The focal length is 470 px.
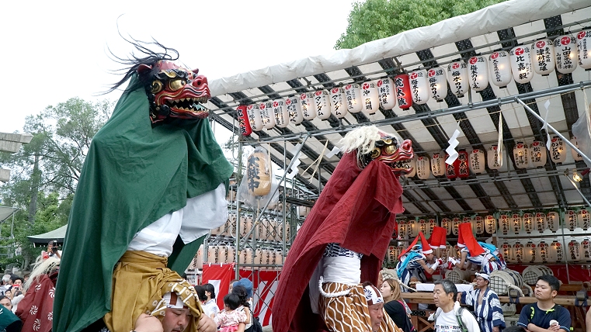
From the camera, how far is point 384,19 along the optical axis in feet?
53.2

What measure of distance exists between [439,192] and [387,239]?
11.0m

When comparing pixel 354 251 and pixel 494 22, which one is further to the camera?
pixel 494 22

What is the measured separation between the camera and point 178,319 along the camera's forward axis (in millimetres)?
2199

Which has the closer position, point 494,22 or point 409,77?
point 494,22

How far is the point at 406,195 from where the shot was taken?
14510 millimetres

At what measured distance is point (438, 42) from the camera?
292 inches

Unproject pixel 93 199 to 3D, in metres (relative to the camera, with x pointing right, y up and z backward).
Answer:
(-0.95, -0.16, -2.21)

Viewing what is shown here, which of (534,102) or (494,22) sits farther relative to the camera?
(534,102)

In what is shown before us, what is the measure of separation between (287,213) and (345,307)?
1061 cm

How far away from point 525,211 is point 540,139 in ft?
14.0

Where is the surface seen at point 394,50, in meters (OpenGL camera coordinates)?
(1.62, 1.91, -7.77)

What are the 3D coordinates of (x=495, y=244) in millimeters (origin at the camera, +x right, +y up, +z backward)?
(6228, -2460, -14789)

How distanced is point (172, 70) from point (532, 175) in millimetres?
10762

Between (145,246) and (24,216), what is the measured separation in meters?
24.1

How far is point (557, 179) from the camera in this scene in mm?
12348

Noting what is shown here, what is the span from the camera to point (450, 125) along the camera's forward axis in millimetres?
10628

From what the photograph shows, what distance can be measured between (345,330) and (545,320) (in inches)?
111

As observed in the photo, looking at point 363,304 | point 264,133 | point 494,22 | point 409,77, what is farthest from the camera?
point 264,133

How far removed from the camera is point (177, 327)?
2.20m

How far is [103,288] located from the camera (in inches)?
83.7

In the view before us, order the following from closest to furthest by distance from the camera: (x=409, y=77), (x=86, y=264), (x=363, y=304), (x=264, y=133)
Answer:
(x=86, y=264), (x=363, y=304), (x=409, y=77), (x=264, y=133)

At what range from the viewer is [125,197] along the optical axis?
2227 mm
